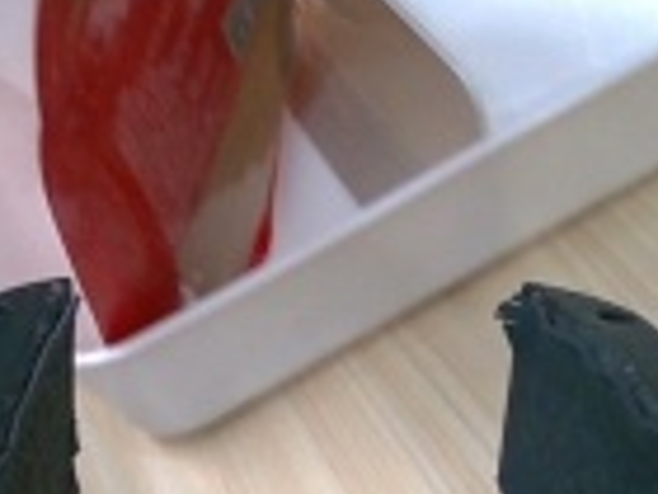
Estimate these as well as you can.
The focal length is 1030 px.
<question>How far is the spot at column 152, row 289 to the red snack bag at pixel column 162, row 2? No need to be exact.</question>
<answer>Approx. 6 cm</answer>
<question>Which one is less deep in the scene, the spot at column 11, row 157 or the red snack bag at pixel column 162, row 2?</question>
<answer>The red snack bag at pixel column 162, row 2</answer>
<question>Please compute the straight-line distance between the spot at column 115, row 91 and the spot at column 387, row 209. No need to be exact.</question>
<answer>Approx. 6 cm</answer>
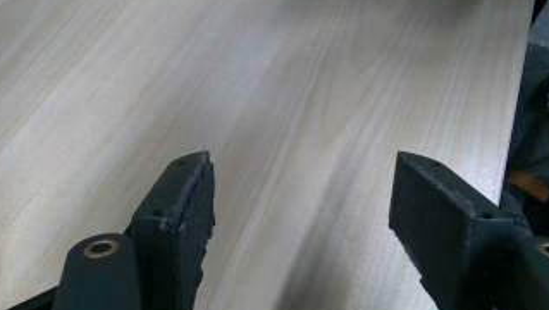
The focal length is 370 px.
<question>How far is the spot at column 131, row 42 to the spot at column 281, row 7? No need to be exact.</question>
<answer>Approx. 8 cm</answer>
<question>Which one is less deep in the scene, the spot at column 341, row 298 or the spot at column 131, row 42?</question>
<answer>The spot at column 341, row 298</answer>
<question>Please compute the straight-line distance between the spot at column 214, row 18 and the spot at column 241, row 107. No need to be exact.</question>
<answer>Approx. 5 cm</answer>
